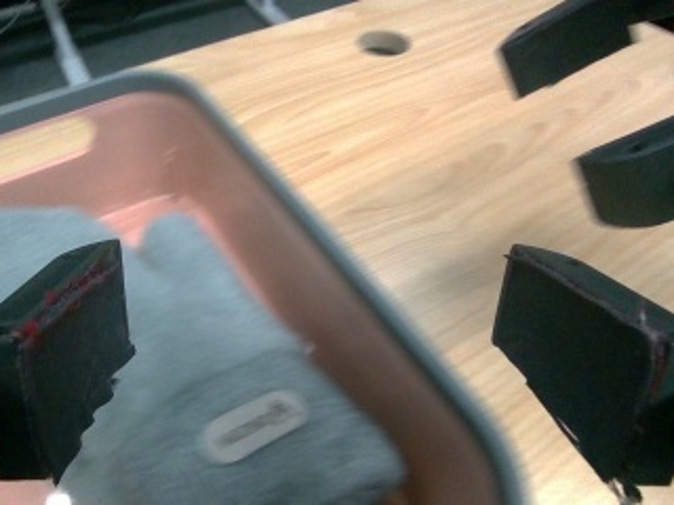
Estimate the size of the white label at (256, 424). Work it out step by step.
Actual size ≈ 3.6 cm
Opposite edges: (206, 450), (302, 402)
Apparent size = √((302 − 206)² + (450 − 402)²) = 107 px
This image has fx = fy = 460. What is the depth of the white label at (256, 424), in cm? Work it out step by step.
Distance = focal length × actual size / apparent size = 460 × 3.6 / 107 = 15.5 cm
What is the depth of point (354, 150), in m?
0.347
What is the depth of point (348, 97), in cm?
39.0
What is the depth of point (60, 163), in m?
0.254
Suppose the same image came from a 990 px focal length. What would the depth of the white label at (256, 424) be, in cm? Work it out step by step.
Distance = focal length × actual size / apparent size = 990 × 3.6 / 107 = 33.3 cm
